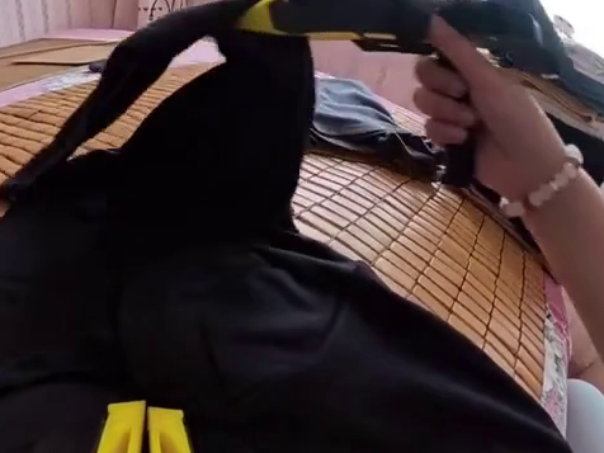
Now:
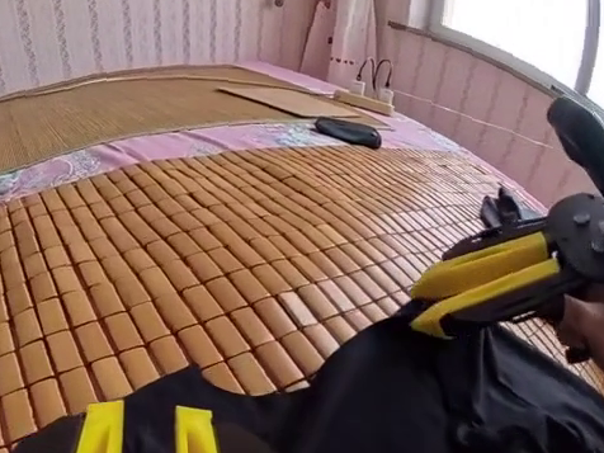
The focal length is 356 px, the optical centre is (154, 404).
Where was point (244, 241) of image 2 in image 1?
out of view
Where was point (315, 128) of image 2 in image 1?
[89, 70]
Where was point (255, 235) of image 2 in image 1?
out of view
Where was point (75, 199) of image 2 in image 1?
out of view
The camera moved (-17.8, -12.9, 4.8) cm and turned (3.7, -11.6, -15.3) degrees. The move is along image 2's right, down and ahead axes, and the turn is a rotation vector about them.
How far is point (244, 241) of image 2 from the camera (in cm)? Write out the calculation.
In image 1: out of view, so can't triangulate
Depth by eye ≈ 36.3 cm
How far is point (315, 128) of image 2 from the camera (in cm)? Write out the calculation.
In image 1: (89, 70)
Lens distortion: too large to triangulate
Depth by eye ≈ 62.6 cm
